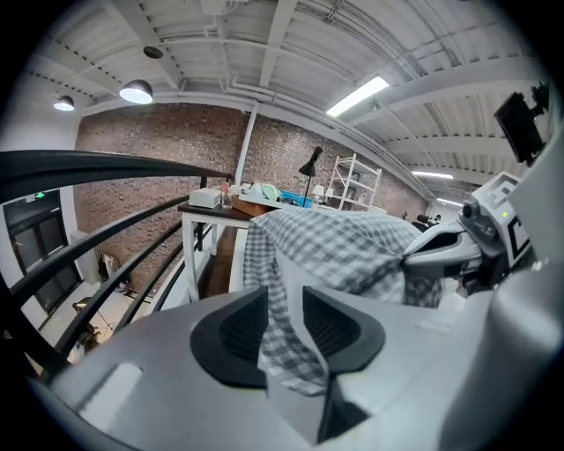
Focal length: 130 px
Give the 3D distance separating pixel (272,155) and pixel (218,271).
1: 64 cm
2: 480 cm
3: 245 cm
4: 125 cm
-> 3
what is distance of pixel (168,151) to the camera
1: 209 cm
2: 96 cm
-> 1
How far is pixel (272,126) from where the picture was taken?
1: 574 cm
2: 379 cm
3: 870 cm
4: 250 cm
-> 4
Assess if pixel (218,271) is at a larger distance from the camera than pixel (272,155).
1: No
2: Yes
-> 1
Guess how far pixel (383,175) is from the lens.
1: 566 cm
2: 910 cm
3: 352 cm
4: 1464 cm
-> 3
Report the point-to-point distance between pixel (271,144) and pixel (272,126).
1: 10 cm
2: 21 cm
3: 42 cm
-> 3
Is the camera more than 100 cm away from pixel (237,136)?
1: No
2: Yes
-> 2
